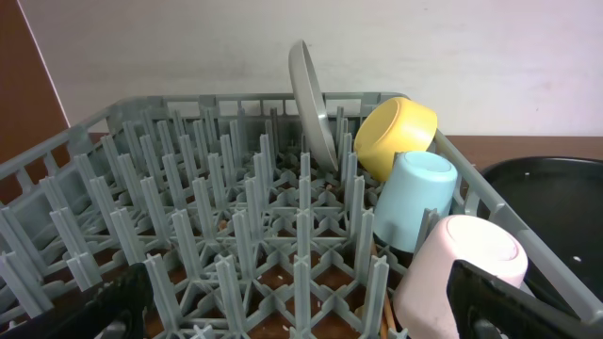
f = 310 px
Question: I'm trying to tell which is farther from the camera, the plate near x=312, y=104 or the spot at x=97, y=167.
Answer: The spot at x=97, y=167.

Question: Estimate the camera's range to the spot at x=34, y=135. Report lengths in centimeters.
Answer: It's 57.7 cm away.

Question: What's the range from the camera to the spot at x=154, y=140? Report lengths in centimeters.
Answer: 53.2 cm from the camera.

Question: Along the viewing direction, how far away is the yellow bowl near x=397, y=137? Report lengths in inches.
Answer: Around 14.4 in.

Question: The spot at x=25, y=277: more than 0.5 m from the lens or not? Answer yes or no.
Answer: No.

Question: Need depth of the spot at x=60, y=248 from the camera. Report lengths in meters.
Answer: Its depth is about 0.335 m.

